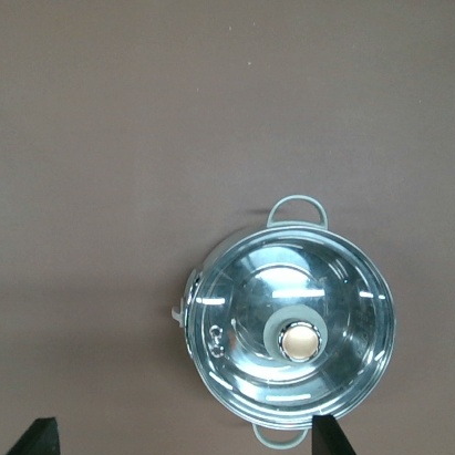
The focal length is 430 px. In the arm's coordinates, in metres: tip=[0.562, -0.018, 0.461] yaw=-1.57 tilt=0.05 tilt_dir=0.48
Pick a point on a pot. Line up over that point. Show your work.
Pot: pixel (291, 338)
Spot straight below the gripper: (209, 296)
Error right in the image ≈ 0.088 m
Error up in the image ≈ -0.036 m
Image right, in the arm's axes = (cos(yaw), sin(yaw)) = (cos(-1.57), sin(-1.57)) = (0.001, -1.000)
Image up, in the arm's axes = (-sin(yaw), cos(yaw)) = (1.000, 0.001)
Move = error right × image right + error up × image up = 0.088 × (0.001, -1.000) + (-0.036) × (1.000, 0.001) = (-0.036, -0.088) m
New position = tip + move = (0.562, -0.018) + (-0.036, -0.088) = (0.526, -0.106) m
Length of the move = √((-0.036)² + (-0.088)²) = 0.095 m
Lined up before the move (within 0.02 m)? 0.095 ≥ 0.02, so no
